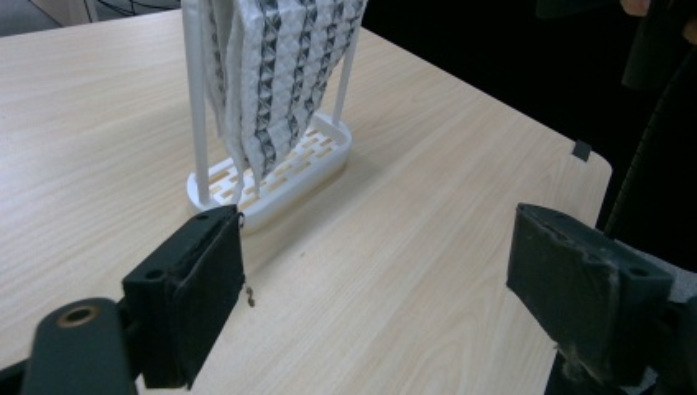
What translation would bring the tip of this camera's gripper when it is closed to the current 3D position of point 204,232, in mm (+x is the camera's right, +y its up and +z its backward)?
(-42, 0, 34)

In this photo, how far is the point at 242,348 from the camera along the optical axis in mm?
218

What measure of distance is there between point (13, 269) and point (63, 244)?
0.03 m

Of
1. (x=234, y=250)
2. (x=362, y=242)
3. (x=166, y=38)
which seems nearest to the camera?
(x=234, y=250)

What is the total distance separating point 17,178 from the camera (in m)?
0.26

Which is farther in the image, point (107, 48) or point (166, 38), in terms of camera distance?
point (166, 38)

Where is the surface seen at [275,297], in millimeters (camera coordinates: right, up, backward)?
(-51, -68, -245)

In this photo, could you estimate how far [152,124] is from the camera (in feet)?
1.10

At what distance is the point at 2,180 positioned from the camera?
0.26 metres

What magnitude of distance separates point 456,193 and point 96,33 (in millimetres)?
456

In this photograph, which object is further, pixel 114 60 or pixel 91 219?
pixel 114 60

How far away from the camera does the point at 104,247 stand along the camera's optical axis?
242 millimetres

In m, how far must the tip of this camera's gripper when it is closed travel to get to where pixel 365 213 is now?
0.20

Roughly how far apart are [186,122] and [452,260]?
0.922 ft

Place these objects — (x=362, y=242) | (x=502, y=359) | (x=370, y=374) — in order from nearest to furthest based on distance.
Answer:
1. (x=370, y=374)
2. (x=502, y=359)
3. (x=362, y=242)

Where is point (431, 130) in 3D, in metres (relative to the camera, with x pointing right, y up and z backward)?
(0.100, 0.081, -0.432)

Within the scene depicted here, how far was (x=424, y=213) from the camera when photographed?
1.092 feet

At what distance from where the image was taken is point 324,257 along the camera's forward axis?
0.906 feet

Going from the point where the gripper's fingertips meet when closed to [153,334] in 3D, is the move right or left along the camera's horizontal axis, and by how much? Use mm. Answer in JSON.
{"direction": "left", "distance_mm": 45}

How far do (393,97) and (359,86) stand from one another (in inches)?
1.88

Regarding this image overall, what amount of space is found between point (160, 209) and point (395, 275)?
0.19 meters

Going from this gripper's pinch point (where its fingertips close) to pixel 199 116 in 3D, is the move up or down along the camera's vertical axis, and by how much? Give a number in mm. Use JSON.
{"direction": "up", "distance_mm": 53}

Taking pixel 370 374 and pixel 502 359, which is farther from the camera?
pixel 502 359

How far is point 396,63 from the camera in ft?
1.77

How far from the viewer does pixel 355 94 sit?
1.482ft

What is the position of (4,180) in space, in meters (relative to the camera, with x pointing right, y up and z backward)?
(-0.254, 0.013, -0.261)

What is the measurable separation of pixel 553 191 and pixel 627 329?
15.17 inches
